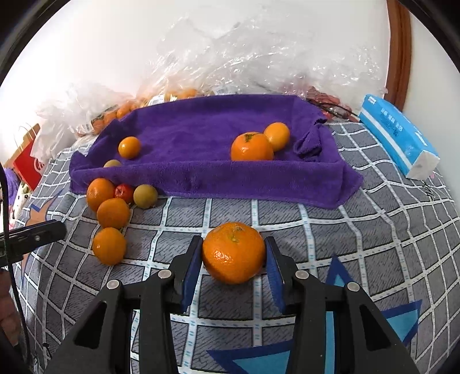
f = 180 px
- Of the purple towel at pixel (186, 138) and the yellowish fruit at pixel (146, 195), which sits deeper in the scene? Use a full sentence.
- Checking the purple towel at pixel (186, 138) against the yellowish fruit at pixel (146, 195), the farther from the camera turns out to be the purple towel.
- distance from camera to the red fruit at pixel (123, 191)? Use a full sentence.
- From where the picture was taken, the red fruit at pixel (123, 191) is about 16.0 cm away.
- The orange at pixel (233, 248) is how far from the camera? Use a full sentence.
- The z-distance from the camera to the orange at pixel (233, 248) is 9.9 cm.
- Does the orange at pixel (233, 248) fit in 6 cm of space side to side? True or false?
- True.
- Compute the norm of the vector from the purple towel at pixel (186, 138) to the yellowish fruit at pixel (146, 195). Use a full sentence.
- As the crow flies, the purple towel at pixel (186, 138) to the yellowish fruit at pixel (146, 195) is 12.2 cm.
